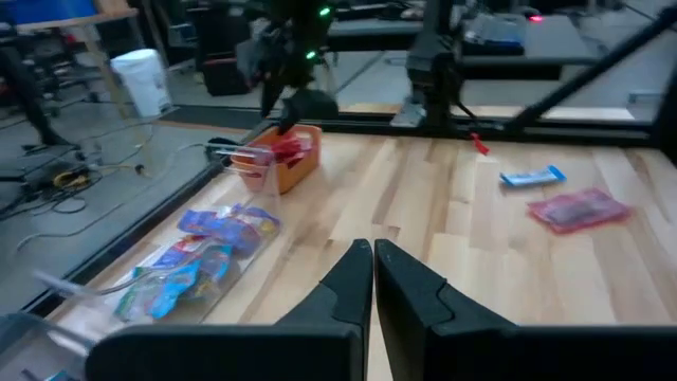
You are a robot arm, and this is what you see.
camera distance difference the point at x=223, y=25 vs the point at x=15, y=185 (meters):
1.40
the point at x=40, y=39 z-depth (meters):
3.90
the point at x=651, y=275 z-depth (meters):
0.35
estimated depth of the point at x=13, y=234 (meters):
2.11
viewer distance to the point at x=49, y=49 (meters):
3.99
the point at x=3, y=129 depth (meters):
3.65
distance the point at x=40, y=39 to the point at x=3, y=129 (meters):
1.12
direct distance the point at x=15, y=185–the point at x=651, y=275 (meters):
3.59
